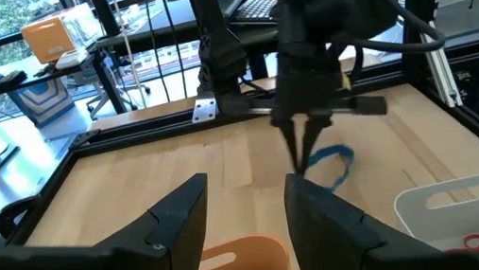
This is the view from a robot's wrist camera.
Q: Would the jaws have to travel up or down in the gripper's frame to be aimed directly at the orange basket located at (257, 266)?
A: Shift down.
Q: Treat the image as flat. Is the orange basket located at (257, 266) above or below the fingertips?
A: The orange basket located at (257, 266) appears below the fingertips in the image.
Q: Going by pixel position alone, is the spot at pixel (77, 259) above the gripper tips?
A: No.
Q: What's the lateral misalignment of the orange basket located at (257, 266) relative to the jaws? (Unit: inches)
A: Looks like 1.0 in to the right.
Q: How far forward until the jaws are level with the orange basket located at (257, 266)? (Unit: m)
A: I'd say 0.143 m.
